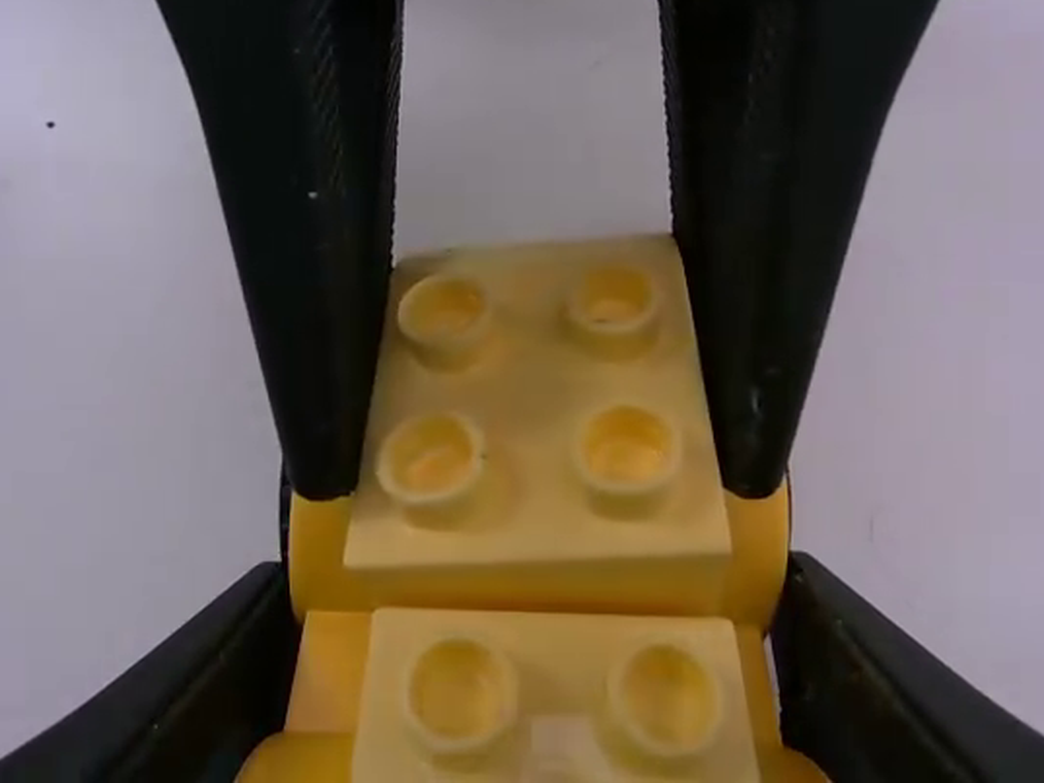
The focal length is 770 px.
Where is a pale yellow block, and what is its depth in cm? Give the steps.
Location: (551, 335)
Edge pixels: (368, 425), (708, 425)
Apparent size = 708 - 368 = 340 px
Actual size: about 3.2 cm
Distance from the camera = focal length * actual size / apparent size = 770 * 3.2 / 340 = 7.2 cm
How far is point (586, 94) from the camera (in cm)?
18.5
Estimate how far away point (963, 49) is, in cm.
22.1
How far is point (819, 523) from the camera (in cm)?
11.9
